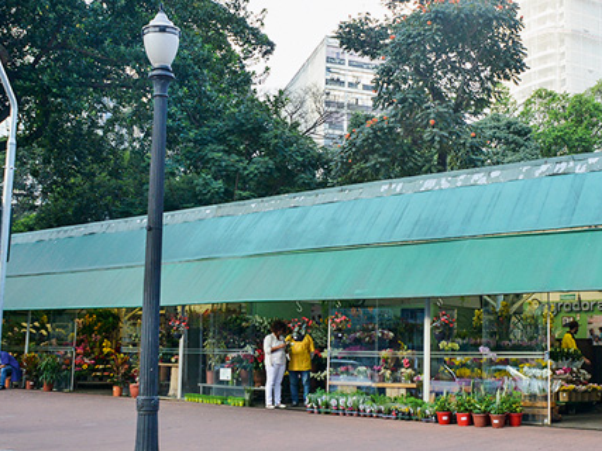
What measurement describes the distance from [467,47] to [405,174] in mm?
6366

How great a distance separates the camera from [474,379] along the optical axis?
14949mm

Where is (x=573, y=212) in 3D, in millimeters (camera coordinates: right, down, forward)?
(4901, -242, 13688)

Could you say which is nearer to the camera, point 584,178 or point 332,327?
point 584,178

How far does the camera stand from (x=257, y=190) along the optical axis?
36.5 meters

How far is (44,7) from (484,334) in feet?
61.1

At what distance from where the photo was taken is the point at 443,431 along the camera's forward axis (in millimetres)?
13340

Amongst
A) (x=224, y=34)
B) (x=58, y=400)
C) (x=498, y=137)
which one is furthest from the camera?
(x=224, y=34)

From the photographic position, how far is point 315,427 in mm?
14211

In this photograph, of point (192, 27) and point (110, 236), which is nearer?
point (110, 236)

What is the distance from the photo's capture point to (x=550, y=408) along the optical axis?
1403 centimetres

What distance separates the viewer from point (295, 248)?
18225 mm

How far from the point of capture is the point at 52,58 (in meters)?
29.6

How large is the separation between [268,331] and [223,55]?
22.4m

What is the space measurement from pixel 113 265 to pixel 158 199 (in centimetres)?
1406

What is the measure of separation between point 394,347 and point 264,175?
20771mm

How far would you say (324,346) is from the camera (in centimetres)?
1845

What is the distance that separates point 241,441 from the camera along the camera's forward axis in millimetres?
12281

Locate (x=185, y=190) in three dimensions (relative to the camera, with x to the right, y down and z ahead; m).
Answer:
(-5.03, -1.53, 36.01)

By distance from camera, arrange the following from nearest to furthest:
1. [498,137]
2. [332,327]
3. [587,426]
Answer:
1. [587,426]
2. [332,327]
3. [498,137]

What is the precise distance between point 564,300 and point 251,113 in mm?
23510

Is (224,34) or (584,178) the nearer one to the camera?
(584,178)

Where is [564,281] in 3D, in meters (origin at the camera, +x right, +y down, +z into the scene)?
(4.36, 0.92, 12.58)
